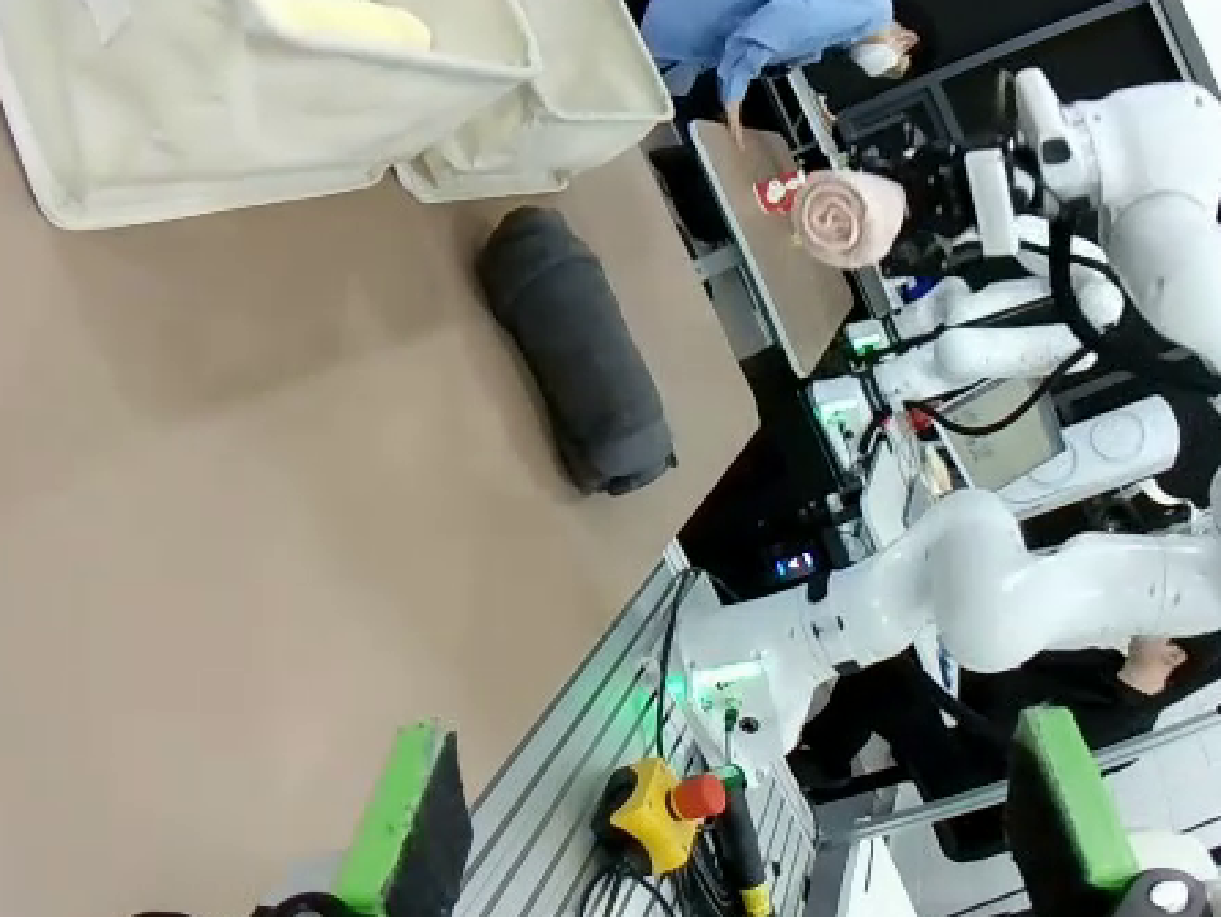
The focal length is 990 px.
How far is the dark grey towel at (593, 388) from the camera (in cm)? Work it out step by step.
True size ~ 20.9 cm
Edge pixels: (512, 215), (639, 485)
Apparent size = sqrt((639 - 512)**2 + (485 - 215)**2) = 298 px
Distance = focal length * true size / apparent size = 990 * 20.9 / 298 = 69.4 cm
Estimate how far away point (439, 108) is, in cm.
48.9
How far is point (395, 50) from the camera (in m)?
0.381
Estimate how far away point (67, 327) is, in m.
0.335
